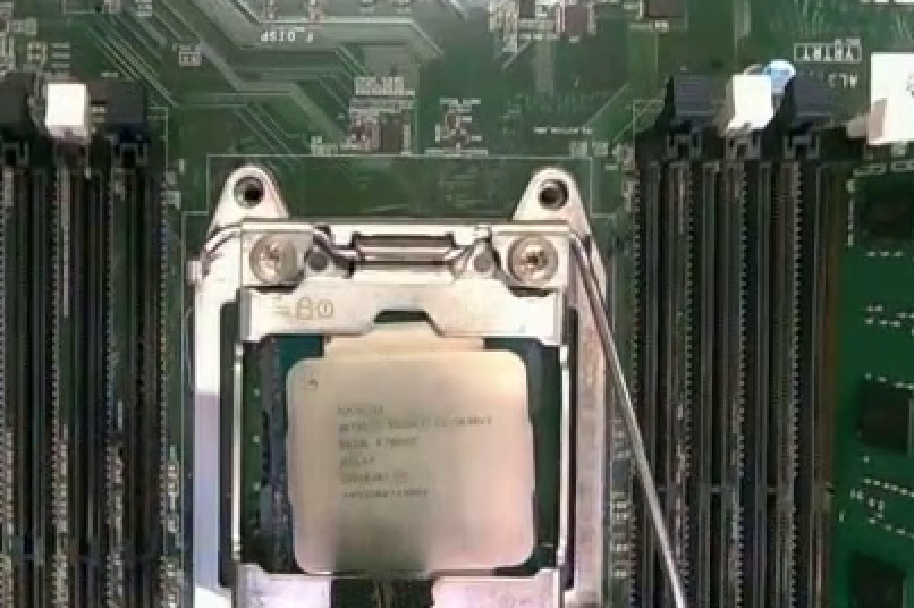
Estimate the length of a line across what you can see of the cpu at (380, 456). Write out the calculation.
True size: about 4.4 cm
Endpoints: (286, 456), (534, 456)
Apparent size = 534 - 286 = 248 px
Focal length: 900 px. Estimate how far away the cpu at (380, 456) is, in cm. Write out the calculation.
Depth = focal length * true size / apparent size = 900 * 4.4 / 248 = 16.0 cm
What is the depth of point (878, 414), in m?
0.149
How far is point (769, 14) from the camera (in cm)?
16.6
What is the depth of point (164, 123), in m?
0.167
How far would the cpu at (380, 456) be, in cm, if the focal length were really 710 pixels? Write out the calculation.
Depth = focal length * true size / apparent size = 710 * 4.4 / 248 = 12.6 cm
